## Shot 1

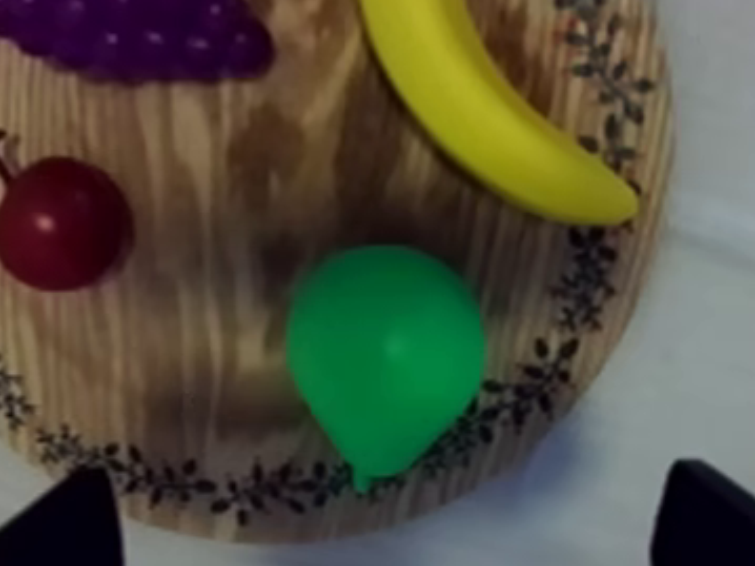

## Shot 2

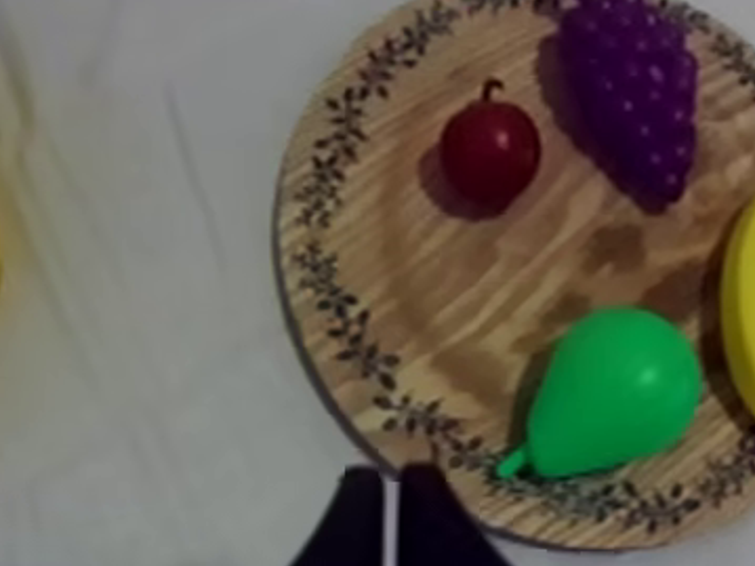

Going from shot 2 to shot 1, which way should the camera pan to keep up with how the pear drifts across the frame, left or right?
left
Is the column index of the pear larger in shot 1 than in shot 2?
no
